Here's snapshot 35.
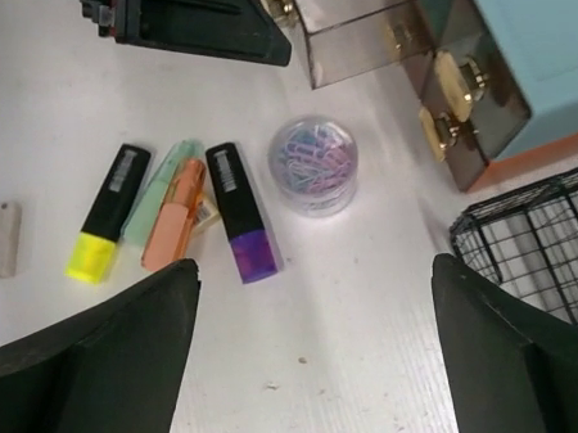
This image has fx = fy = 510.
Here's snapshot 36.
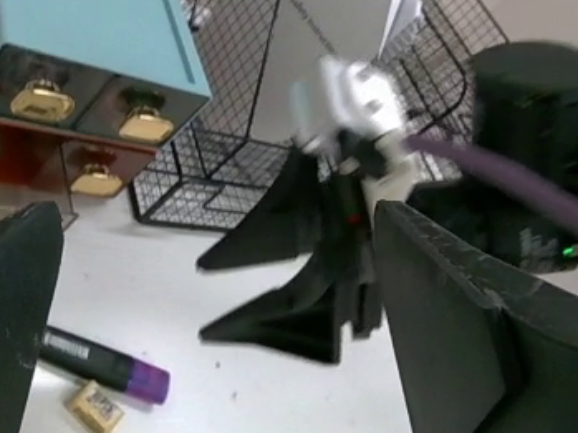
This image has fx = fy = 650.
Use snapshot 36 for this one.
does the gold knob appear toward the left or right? left
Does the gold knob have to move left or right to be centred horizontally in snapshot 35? left
